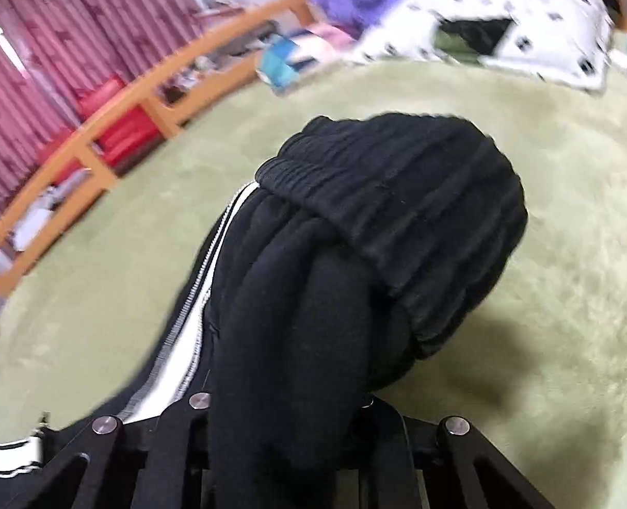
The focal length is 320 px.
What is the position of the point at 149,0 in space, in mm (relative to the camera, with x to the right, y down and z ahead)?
(-1093, -1824, 1501)

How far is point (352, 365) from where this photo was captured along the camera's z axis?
2.66 inches

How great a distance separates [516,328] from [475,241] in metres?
0.140

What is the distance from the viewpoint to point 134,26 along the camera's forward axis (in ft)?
5.090

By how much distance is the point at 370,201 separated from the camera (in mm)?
76

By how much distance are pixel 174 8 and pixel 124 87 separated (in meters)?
0.723

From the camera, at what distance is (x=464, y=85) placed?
41.8 cm

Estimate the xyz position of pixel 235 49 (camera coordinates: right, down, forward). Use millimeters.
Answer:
(-446, -1269, 1637)

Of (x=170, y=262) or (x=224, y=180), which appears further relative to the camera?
(x=224, y=180)

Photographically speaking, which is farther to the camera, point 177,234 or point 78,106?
point 78,106

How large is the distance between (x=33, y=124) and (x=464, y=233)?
8.387ft

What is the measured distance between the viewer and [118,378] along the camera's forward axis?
30.1 cm

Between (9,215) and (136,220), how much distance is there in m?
0.670

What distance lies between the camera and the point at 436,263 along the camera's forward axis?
2.90 inches

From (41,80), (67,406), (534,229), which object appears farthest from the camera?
(41,80)

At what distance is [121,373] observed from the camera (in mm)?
305

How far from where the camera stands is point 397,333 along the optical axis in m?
0.075
